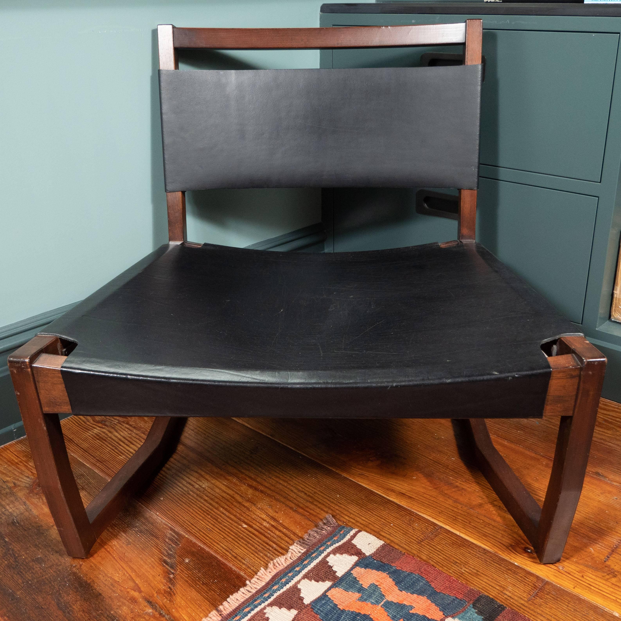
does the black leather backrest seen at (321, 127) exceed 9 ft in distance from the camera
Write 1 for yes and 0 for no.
0
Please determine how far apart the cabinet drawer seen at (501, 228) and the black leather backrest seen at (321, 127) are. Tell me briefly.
Estimated: 1.3 ft.
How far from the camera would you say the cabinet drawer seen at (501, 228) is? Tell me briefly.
The cabinet drawer seen at (501, 228) sits about 5.8 ft away.
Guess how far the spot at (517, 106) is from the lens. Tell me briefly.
Roughly 5.4 ft from the viewpoint.
